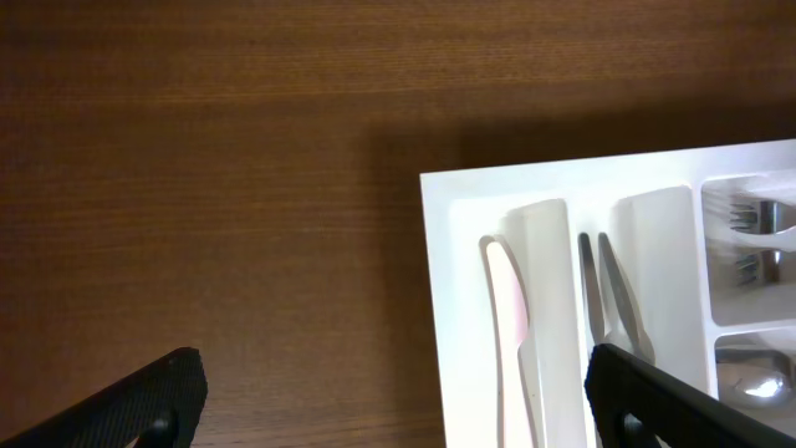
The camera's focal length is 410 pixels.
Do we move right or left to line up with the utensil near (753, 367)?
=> Right
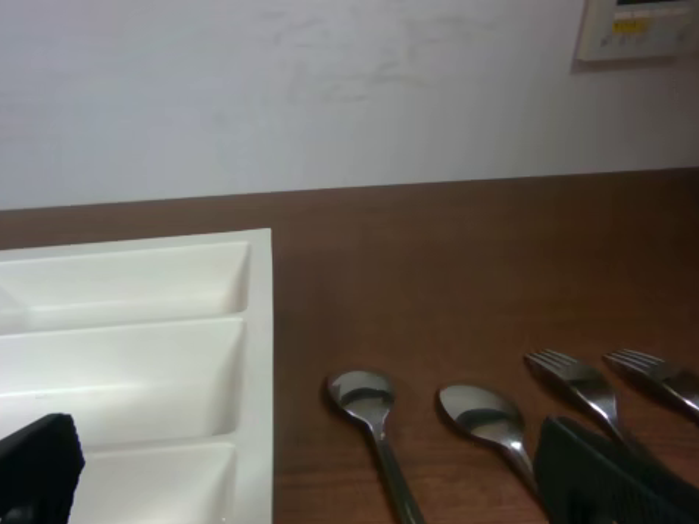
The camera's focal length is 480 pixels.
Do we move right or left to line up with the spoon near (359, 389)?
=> Right
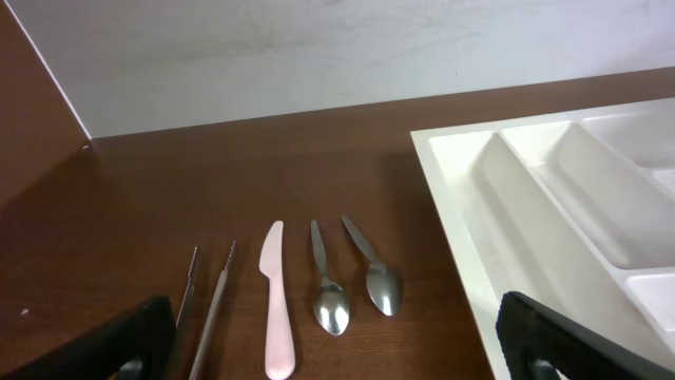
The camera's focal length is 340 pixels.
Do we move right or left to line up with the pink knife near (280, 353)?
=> Left
